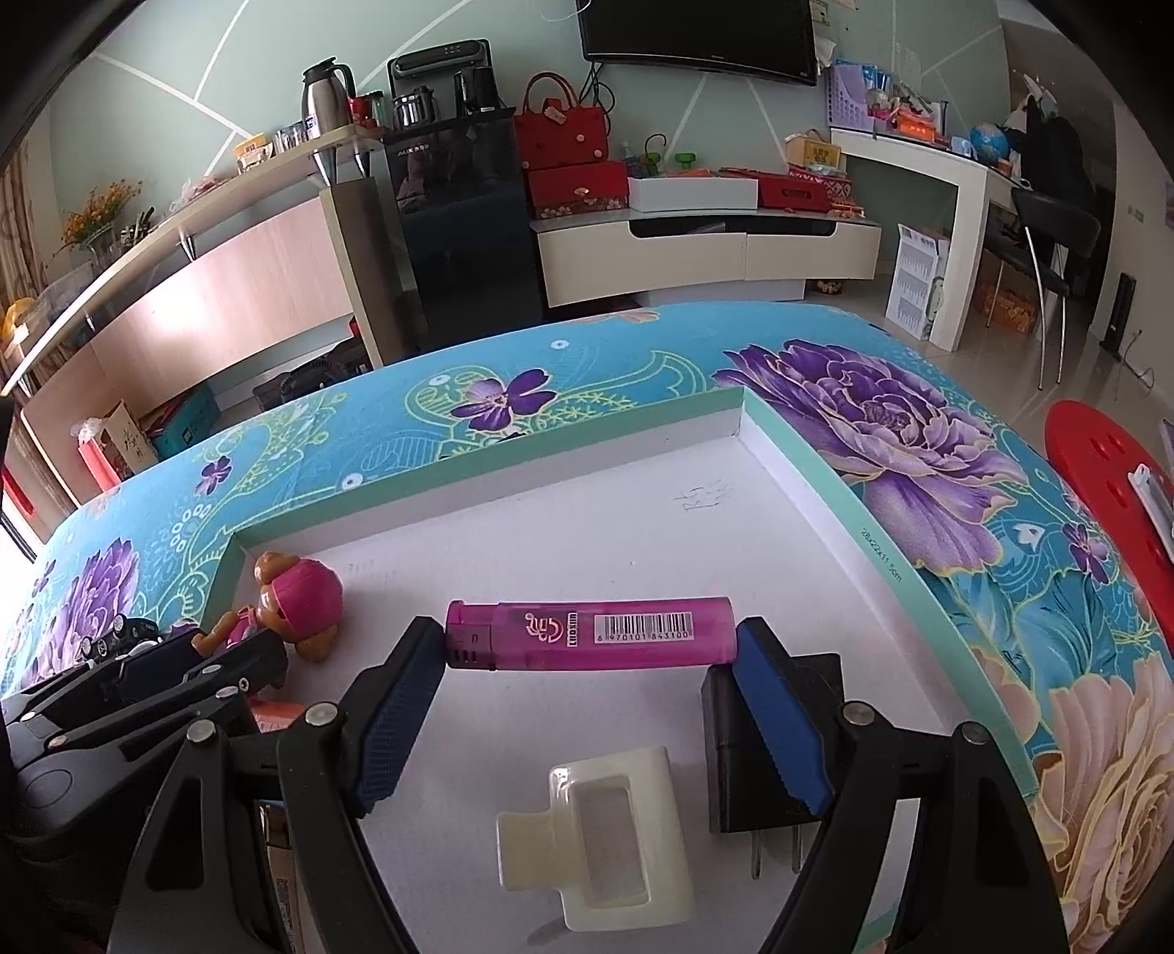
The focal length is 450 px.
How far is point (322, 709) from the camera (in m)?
0.070
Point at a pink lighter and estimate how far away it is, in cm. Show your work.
Position in the image: (650, 634)
Edge pixels: (590, 603), (591, 669)
Size in the image = √((591 − 590)² + (669 − 603)²) = 66 px
Actual size ≈ 1.8 cm
Distance from the camera = focal length × actual size / size in the image = 450 × 1.8 / 66 = 12.3 cm
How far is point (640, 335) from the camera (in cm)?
31.7
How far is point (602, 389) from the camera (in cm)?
27.6
